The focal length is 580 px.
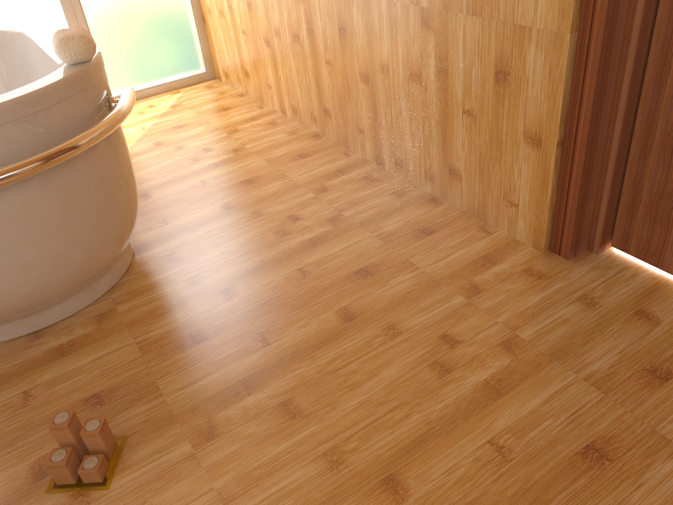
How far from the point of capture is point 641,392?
1327mm

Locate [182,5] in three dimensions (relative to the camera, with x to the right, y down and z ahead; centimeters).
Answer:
(-90, -145, 342)

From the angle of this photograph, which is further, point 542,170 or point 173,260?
point 173,260

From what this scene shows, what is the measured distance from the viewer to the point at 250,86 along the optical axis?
3251mm

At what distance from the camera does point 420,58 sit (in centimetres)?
194

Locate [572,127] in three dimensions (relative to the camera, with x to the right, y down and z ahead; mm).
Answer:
(634, -335, 1568)

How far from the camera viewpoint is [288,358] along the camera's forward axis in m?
1.53

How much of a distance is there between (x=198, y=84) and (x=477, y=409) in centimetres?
291

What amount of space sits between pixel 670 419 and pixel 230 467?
96 cm

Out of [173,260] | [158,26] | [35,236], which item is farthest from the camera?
[158,26]

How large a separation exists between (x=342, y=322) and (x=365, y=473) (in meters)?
0.49

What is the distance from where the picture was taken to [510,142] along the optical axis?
174 cm

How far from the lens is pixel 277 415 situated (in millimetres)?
1376

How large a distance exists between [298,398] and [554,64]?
1069 mm

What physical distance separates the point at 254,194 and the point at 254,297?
0.67 metres

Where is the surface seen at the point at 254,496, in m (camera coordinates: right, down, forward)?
(-0.17, 0.50, 1.21)

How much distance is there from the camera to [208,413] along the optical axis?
1.40 m

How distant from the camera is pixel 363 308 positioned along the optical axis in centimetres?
167

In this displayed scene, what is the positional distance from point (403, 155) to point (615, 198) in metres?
0.81

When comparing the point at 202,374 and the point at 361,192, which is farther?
the point at 361,192

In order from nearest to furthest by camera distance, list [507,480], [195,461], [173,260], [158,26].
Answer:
[507,480], [195,461], [173,260], [158,26]

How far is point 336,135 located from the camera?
263 cm

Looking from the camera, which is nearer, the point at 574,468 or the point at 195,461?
the point at 574,468
